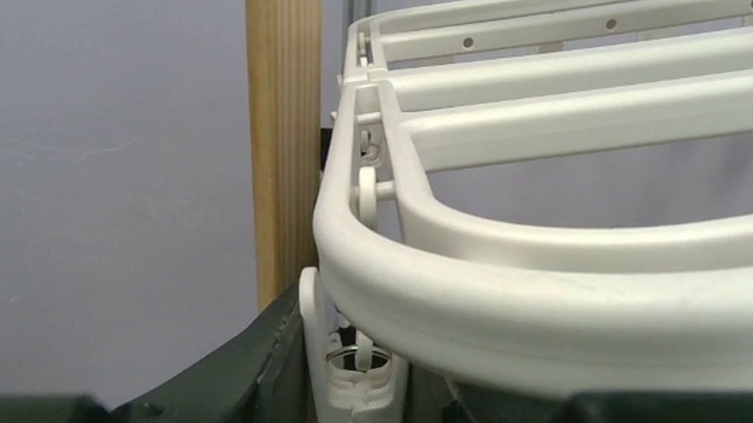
Q: does the white clip seen at x=359, y=395 fall within 2 inches of gripper tips
A: Yes
